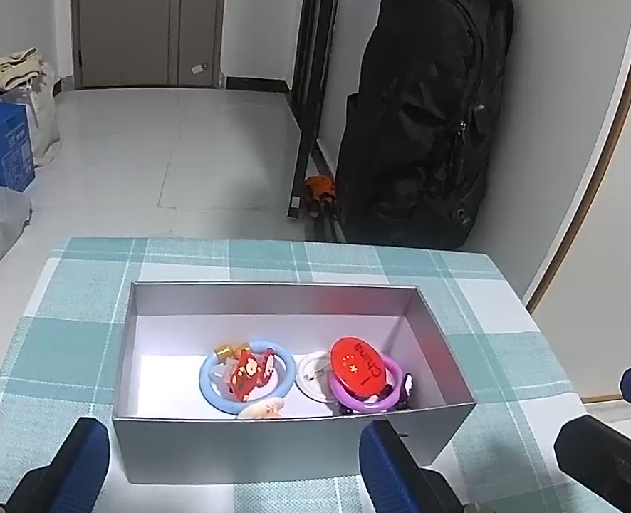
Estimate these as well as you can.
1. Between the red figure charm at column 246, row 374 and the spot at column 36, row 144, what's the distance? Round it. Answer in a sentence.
The distance separating the red figure charm at column 246, row 374 and the spot at column 36, row 144 is roughly 144 cm.
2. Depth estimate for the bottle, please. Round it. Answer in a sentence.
There isn't a bottle in this view.
